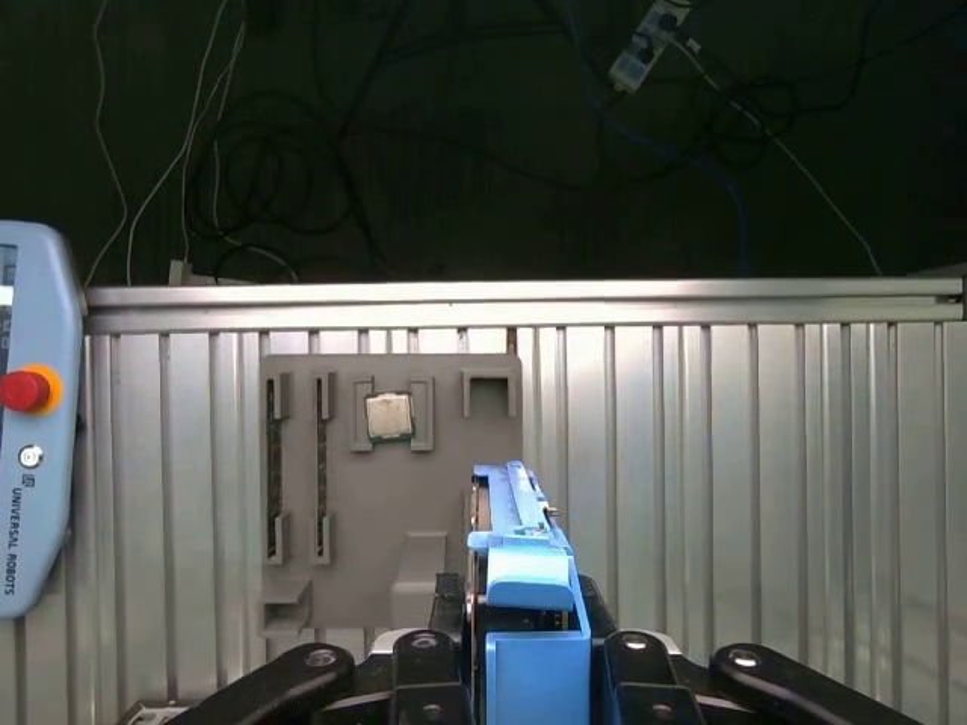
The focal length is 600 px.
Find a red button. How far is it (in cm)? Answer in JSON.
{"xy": [24, 391], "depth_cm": 42.1}
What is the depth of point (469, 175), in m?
1.322
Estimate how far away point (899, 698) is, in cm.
49.9
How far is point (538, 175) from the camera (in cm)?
132.8
